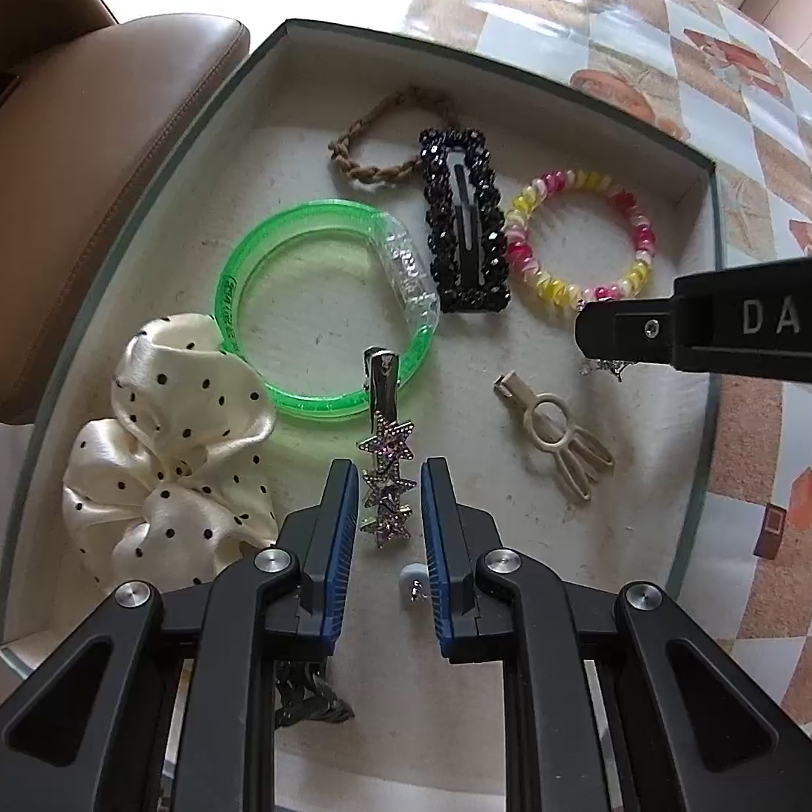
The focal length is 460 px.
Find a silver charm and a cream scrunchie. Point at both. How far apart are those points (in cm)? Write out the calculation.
Silver charm: at (387, 445), depth ≈ 13.2 cm
Cream scrunchie: at (168, 489), depth ≈ 10.6 cm
Offset across the image ≈ 5.7 cm
Depth offset = 13.2 − 10.6 = 2.6 cm
Distance = √(offset across the image² + depth offset²) = √(5.7² + 2.6²) = 6.3 cm
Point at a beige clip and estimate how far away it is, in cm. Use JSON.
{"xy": [581, 458], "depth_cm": 15.2}
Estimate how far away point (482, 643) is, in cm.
6.6
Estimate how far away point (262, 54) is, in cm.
16.4
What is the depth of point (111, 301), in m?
0.136
